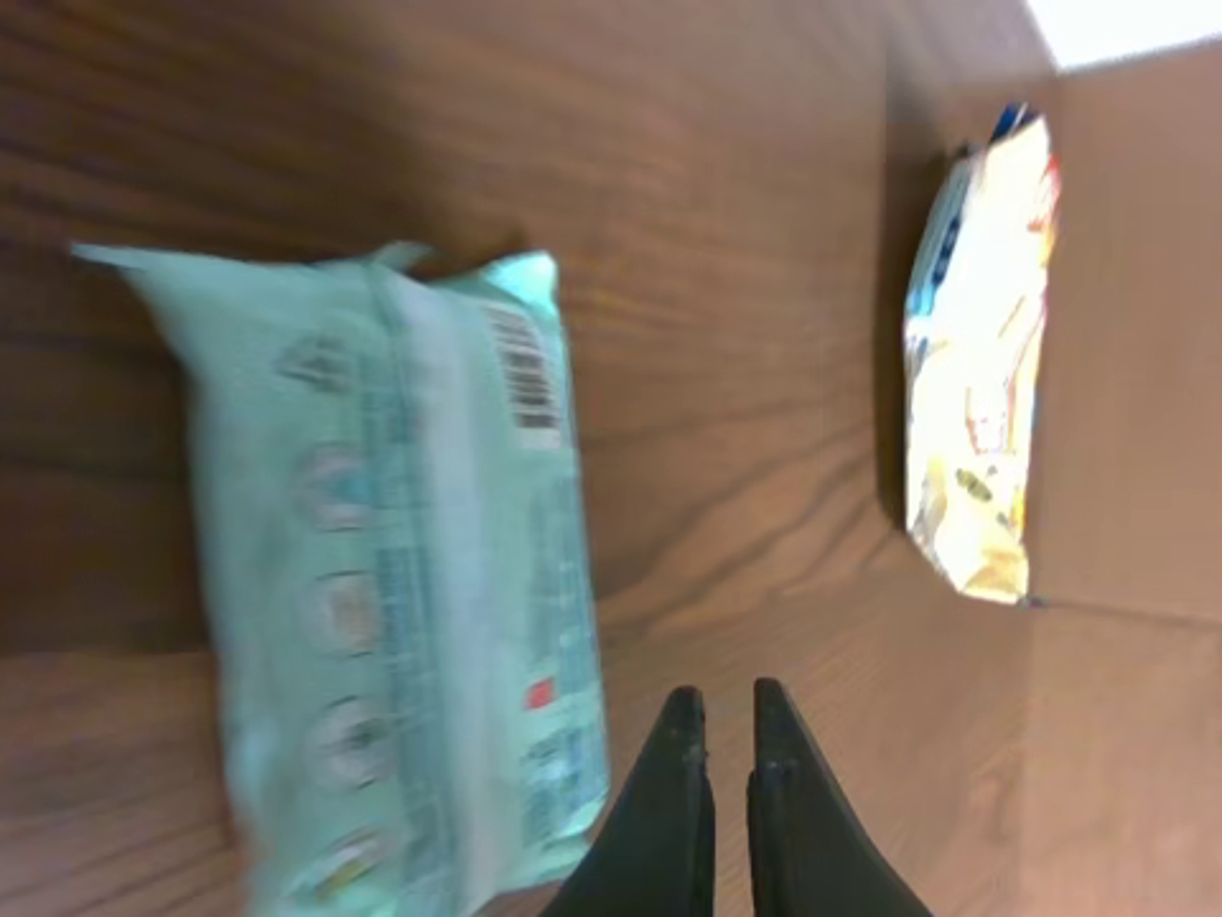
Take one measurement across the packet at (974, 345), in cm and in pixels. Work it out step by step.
Real size: about 18.8 cm
Edge pixels: (956, 587), (990, 140)
Size in the image = sqrt((990 - 956)^2 + (587 - 140)^2) = 448 px
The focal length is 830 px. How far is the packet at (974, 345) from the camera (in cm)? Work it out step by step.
Distance from the camera = focal length * real size / size in the image = 830 * 18.8 / 448 = 34.8 cm
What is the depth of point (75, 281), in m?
0.115
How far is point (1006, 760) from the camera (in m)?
0.566
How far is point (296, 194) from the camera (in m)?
0.141
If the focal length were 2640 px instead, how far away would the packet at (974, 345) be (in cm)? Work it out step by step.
Distance from the camera = focal length * real size / size in the image = 2640 * 18.8 / 448 = 110.8 cm
